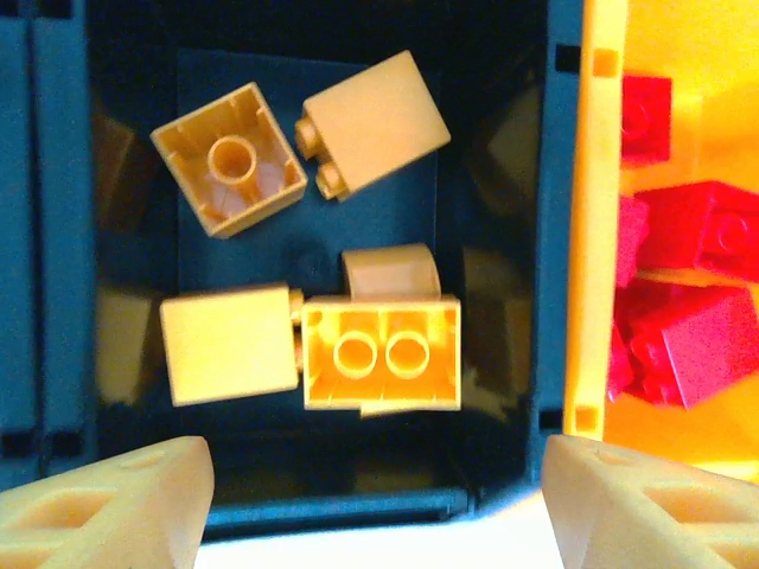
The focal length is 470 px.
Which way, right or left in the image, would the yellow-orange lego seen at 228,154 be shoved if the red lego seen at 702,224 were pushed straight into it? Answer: left
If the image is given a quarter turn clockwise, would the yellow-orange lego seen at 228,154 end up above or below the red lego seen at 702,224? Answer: above
